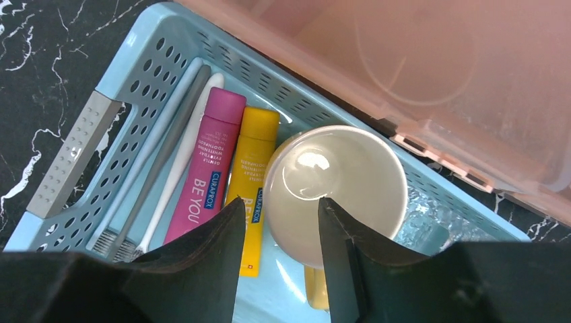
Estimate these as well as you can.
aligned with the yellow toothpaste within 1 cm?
no

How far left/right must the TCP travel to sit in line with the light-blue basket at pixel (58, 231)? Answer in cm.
left 15

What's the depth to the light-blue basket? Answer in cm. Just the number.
19

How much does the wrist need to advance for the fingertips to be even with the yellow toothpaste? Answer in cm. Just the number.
8

